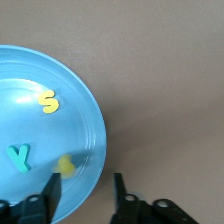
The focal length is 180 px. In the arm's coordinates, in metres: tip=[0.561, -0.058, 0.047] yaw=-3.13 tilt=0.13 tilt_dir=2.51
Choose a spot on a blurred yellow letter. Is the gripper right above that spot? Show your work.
Blurred yellow letter: pixel (66, 166)
Spot straight below the gripper: (85, 163)
Gap right in the picture ≈ -0.021 m
Gap up in the picture ≈ -0.004 m
Picture right, in the arm's axes = (cos(yaw), sin(yaw)) = (cos(-3.13), sin(-3.13)) = (-1.000, -0.012)
Picture up, in the arm's axes = (-sin(yaw), cos(yaw)) = (0.012, -1.000)
Move = gap right · picture right + gap up · picture up = -0.021 · (-1.000, -0.012) + (-0.004) · (0.012, -1.000) = (0.021, 0.004) m
Target = tip + move = (0.561, -0.058) + (0.021, 0.004) = (0.582, -0.054) m
Distance to move = √(0.021² + 0.004²) = 0.021 m
Lined up (within 0.02 m)? 0.021 ≥ 0.02, so no
